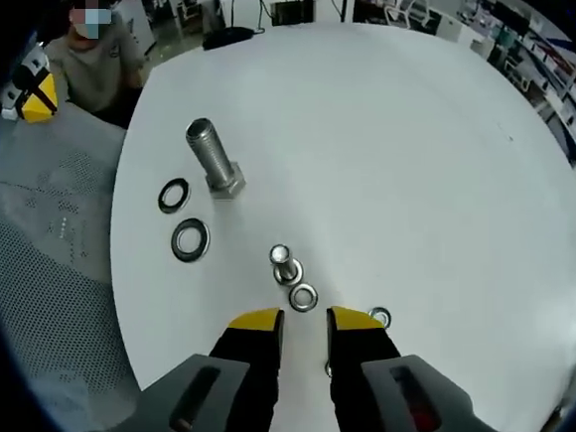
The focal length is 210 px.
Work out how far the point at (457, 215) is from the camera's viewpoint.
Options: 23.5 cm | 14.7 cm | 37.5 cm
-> 14.7 cm
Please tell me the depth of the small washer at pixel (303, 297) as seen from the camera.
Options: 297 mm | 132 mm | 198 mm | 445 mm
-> 132 mm
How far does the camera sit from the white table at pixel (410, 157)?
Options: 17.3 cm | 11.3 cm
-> 17.3 cm
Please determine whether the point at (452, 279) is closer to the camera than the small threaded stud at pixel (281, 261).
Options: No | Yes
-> No
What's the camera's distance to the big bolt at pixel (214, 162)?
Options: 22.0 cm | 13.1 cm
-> 13.1 cm
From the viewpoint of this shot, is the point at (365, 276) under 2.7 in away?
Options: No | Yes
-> No
